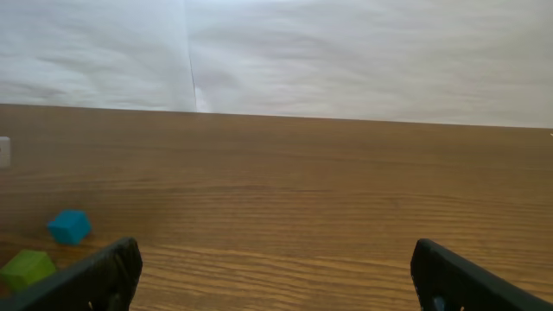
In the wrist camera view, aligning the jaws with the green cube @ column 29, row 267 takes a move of 22.9 centimetres to the left and 13.8 centimetres down.
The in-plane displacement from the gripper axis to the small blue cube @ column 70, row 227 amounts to 22.7 centimetres to the left and 13.8 centimetres down.
